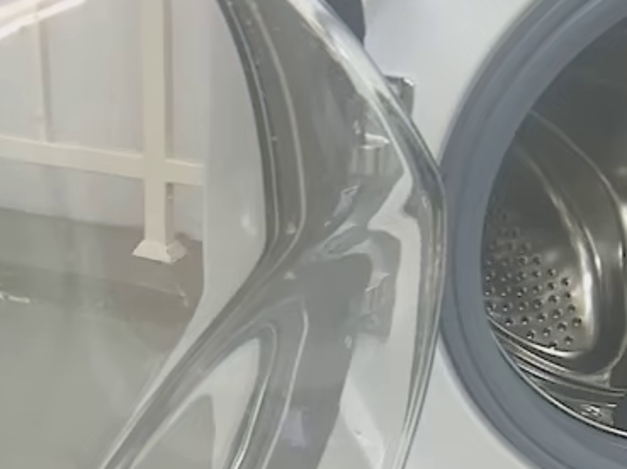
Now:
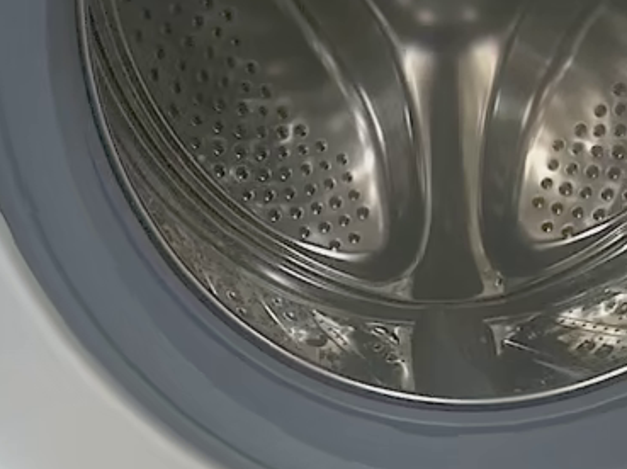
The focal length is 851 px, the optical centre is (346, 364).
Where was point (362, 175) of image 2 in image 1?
[580, 294]
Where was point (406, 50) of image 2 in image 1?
[624, 206]
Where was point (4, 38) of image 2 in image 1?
[467, 206]
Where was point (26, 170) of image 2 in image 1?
[460, 273]
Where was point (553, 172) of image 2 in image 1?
out of view
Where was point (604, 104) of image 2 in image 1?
out of view
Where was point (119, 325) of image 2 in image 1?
[489, 363]
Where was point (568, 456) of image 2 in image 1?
out of view
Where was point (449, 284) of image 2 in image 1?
out of view
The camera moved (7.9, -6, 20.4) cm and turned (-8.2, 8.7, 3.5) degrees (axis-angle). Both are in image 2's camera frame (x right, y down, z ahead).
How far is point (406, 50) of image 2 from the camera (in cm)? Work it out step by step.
In image 1: (624, 206)
Lens distortion: small
Corrected for the turn = (624, 206) rotated by (8.2, -8.7, -3.5) degrees = (481, 71)
Parallax in x = 481 - 406 = 75 px
Pixels from centre = 481 - 346 = 135 px
Depth = (focal length × move right - pixels from centre × move ahead) / parallax = (851 × 7.9 - 135 × 20.4) / 75 = (6722.9 - 2754) / 75 = 3968.9 / 75 = 52.9 cm
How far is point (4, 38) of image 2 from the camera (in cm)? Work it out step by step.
In image 1: (467, 206)
Lens distortion: small
Corrected for the turn = (467, 206) rotated by (8.2, -8.7, -3.5) degrees = (325, 74)
Parallax in x = 325 - 4 = 321 px
Pixels from centre = 325 - 346 = -21 px
Depth = (focal length × move right - pixels from centre × move ahead) / parallax = (851 × 7.9 - (-21) × 20.4) / 321 = (6722.9 - (-428.4)) / 321 = 7151.3 / 321 = 22.3 cm
